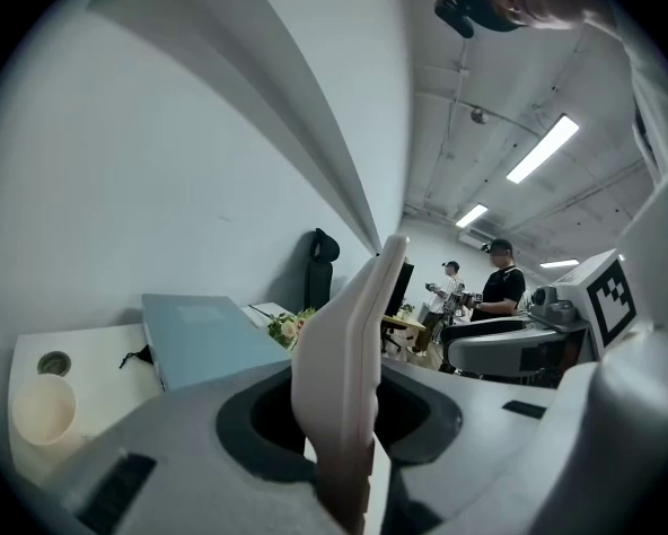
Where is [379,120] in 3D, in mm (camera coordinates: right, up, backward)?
(259, 845, -786)

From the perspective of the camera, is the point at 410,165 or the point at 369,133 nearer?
the point at 369,133

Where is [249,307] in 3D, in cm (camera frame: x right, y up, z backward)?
(-32.1, -15.2, -60.2)

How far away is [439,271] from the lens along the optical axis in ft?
13.379

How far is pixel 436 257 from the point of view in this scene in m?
4.150

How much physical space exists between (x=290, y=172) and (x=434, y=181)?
339.2 centimetres

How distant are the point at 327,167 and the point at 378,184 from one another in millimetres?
569

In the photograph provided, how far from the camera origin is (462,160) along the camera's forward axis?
6.975 ft

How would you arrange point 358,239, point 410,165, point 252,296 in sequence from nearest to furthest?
point 252,296 < point 358,239 < point 410,165

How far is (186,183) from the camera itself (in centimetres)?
30.9

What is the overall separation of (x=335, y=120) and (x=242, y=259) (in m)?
0.576

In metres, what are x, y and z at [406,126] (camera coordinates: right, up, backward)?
(0.770, 1.506, -1.444)

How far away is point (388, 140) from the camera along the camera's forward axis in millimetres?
1066

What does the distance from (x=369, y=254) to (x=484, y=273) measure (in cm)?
355.7

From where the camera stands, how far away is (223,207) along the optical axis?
431 mm

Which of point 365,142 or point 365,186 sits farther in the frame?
point 365,186

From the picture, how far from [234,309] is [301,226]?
1.768 ft

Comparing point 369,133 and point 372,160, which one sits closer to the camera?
point 369,133

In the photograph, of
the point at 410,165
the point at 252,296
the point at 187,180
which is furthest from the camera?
the point at 410,165

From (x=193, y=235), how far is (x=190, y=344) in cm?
29.3

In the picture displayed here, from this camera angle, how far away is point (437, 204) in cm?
380.0

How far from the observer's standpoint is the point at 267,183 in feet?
1.779

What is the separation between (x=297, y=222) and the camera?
0.791 meters
